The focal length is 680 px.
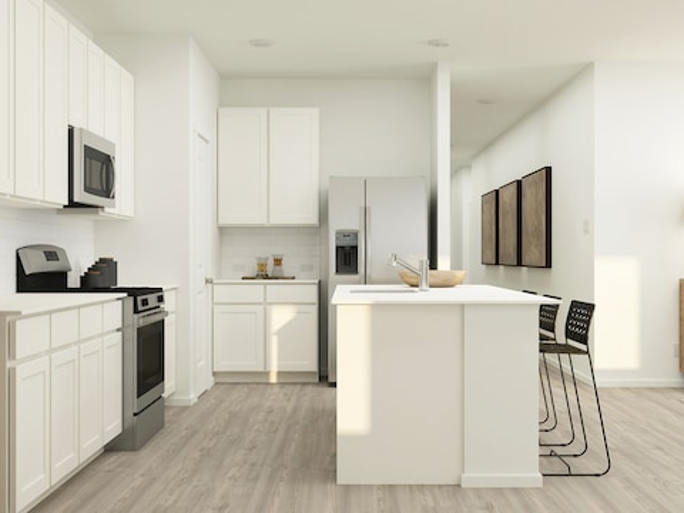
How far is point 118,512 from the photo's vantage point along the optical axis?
300 centimetres

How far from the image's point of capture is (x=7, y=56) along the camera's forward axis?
329 cm

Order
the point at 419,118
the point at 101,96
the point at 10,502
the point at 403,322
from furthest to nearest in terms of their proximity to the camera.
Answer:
the point at 419,118
the point at 101,96
the point at 403,322
the point at 10,502

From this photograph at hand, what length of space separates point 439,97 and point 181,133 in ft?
7.56

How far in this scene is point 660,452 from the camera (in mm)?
3924

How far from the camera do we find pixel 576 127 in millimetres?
6392

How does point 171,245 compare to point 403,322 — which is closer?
point 403,322

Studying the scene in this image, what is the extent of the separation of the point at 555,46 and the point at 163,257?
357 centimetres

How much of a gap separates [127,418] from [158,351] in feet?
2.02

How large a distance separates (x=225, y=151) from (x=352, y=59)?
4.70 ft

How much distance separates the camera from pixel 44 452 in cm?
299

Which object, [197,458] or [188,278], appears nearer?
[197,458]

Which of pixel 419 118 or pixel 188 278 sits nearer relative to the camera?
pixel 188 278

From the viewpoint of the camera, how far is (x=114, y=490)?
3.29 meters

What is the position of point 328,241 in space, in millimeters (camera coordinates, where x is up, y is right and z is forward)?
(133, -120, 6040)

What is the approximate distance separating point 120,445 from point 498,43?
408cm

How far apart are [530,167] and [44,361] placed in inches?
248

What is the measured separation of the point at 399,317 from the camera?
11.0 feet

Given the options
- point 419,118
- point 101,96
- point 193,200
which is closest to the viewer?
point 101,96

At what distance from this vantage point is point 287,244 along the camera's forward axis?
6528mm

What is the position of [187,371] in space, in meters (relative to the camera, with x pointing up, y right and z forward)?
(-0.88, -1.18, 5.21)

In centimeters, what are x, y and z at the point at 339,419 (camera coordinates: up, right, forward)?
(-80, -1, 335)

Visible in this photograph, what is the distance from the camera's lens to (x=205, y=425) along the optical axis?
4594mm
